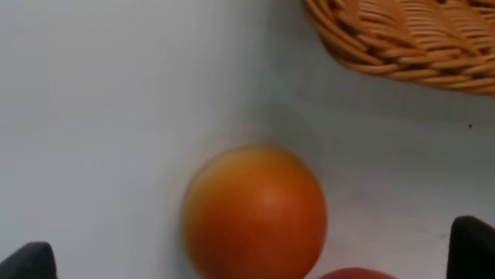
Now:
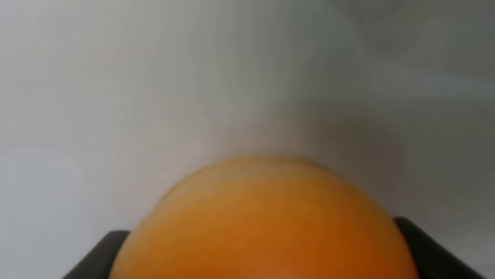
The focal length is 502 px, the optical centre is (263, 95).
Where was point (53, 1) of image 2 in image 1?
[151, 52]
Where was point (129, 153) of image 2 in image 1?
[180, 130]
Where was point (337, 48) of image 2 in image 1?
[287, 77]
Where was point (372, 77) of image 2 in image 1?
[303, 91]
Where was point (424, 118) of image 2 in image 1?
[326, 111]
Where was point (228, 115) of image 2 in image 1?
[233, 110]
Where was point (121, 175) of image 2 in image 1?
[175, 142]
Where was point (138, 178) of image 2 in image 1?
[184, 143]
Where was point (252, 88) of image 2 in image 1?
[246, 96]
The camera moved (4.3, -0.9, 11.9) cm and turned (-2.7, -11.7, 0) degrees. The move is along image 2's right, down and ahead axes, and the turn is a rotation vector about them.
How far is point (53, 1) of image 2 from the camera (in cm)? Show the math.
Same point in image 1: (151, 52)
Lens distortion: small
Without the rotation = (151, 52) rotated by (2.7, 11.7, 0) degrees = (255, 29)
Shift in x = 255 - 53 = 202 px
Pixels from centre = 255 - 263 = -8 px
Depth = (focal length * move right - pixels from centre * move ahead) / shift = (502 * 4.3 - (-8) * 11.9) / 202 = (2158.6 - (-95.2)) / 202 = 2253.8 / 202 = 11.2 cm
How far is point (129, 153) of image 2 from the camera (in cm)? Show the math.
Same point in image 1: (180, 130)
Lens distortion: small
Without the rotation = (180, 130) rotated by (2.7, 11.7, 0) degrees = (283, 106)
Shift in x = 283 - 129 = 154 px
Pixels from centre = 283 - 263 = 20 px
Depth = (focal length * move right - pixels from centre * move ahead) / shift = (502 * 4.3 - 20 * 11.9) / 154 = (2158.6 - 238) / 154 = 1920.6 / 154 = 12.5 cm
